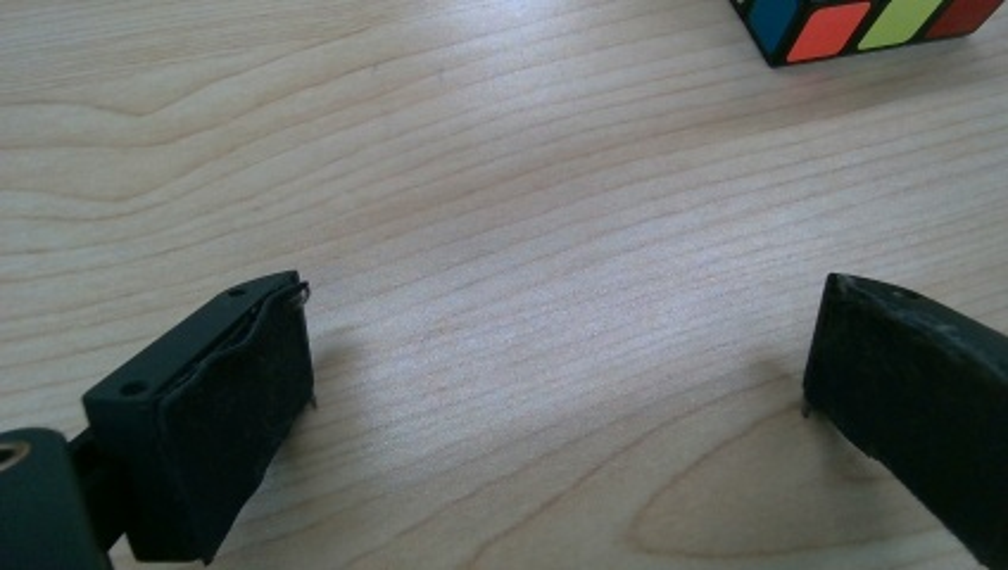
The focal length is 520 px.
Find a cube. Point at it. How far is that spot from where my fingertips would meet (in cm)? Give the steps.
Where the fingertips would meet: at (549, 294), depth ≈ 11.2 cm
Cube: at (807, 29), depth ≈ 12.0 cm
Forward = object depth - fingertip depth = 12.0 - 11.2 = 0.8 cm
Right of the fingertips ≈ 6.1 cm
Down from the fingertips ≈ -6.2 cm
Total distance = √(forward² + right² + down²) = √(0.8² + 6.1² + (-6.2)²) = 8.7 cm
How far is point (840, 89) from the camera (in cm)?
12.8
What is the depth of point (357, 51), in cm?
13.5
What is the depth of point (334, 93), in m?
0.13
